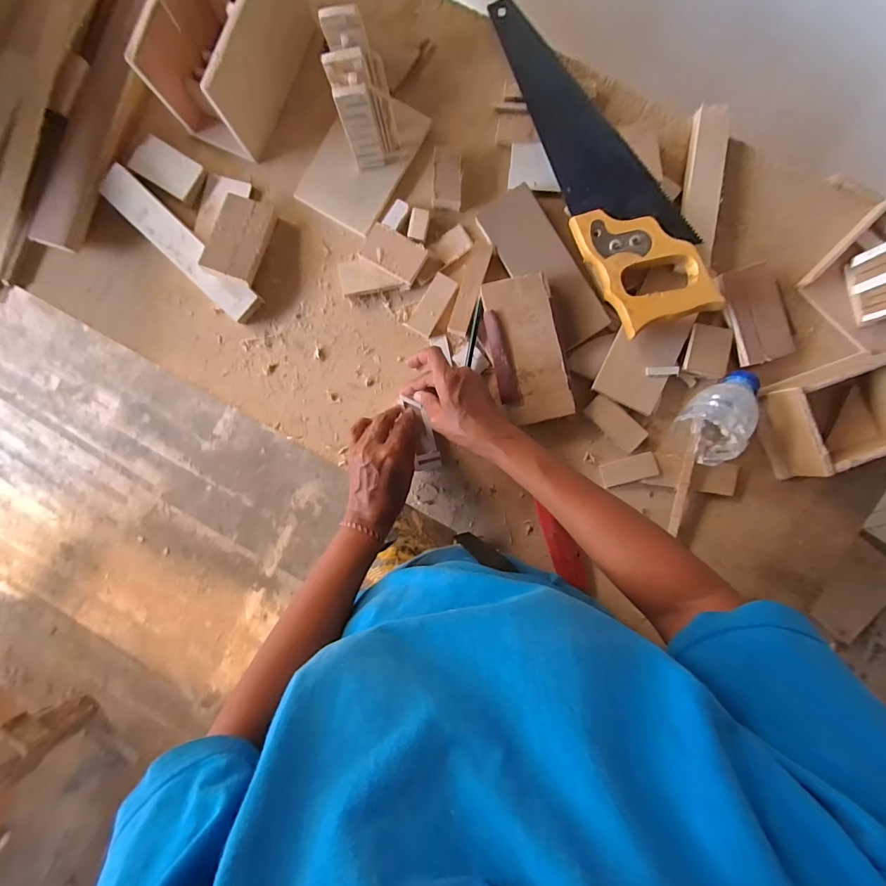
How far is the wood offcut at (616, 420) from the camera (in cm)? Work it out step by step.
Opposite edges: (591, 400), (640, 446)
Real span ≈ 7.4 cm
Span in the image = √((640 - 591)² + (446 - 400)²) = 67 px
Focal length ≈ 400 px
Depth = focal length × real span / span in the image = 400 × 7.4 / 67 = 44.2 cm
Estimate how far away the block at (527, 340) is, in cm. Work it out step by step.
Opposite edges: (508, 278), (540, 422)
Real span ≈ 15.9 cm
Span in the image = √((540 - 508)² + (422 - 278)²) = 148 px
Depth = focal length × real span / span in the image = 400 × 15.9 / 148 = 43.0 cm
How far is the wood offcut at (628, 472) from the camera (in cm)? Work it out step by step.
Opposite edges: (599, 477), (657, 463)
Real span ≈ 6.7 cm
Span in the image = √((657 - 599)² + (477 - 463)²) = 60 px
Depth = focal length × real span / span in the image = 400 × 6.7 / 60 = 44.7 cm
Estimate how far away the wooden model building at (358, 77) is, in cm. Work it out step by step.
Opposite edges: (333, 6), (383, 166)
Real span ≈ 17.1 cm
Span in the image = √((383 - 333)² + (166 - 6)²) = 168 px
Depth = focal length × real span / span in the image = 400 × 17.1 / 168 = 40.7 cm
